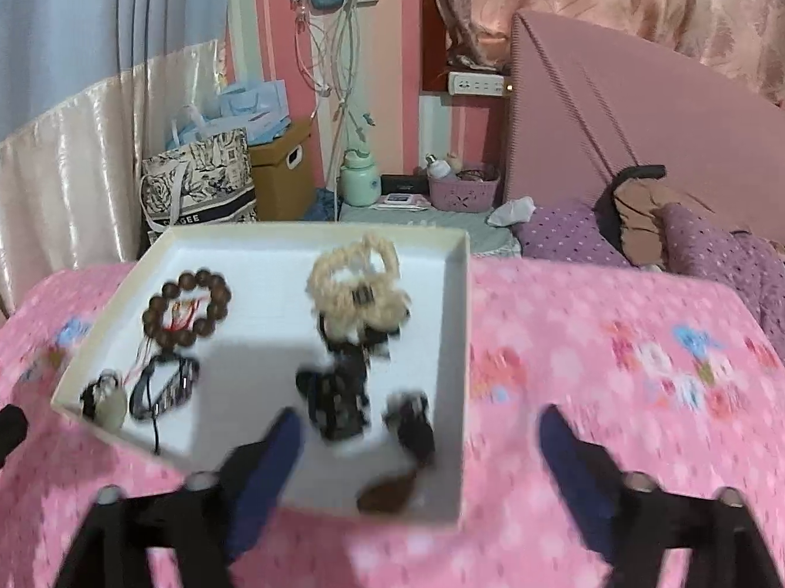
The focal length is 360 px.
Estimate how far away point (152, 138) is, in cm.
56.8
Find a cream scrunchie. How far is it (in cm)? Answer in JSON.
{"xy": [363, 302], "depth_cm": 25.8}
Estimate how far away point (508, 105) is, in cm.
83.1
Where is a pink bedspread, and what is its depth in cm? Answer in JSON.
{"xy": [646, 360], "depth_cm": 24.6}
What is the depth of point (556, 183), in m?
0.88
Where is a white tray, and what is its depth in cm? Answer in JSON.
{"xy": [252, 358], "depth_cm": 25.9}
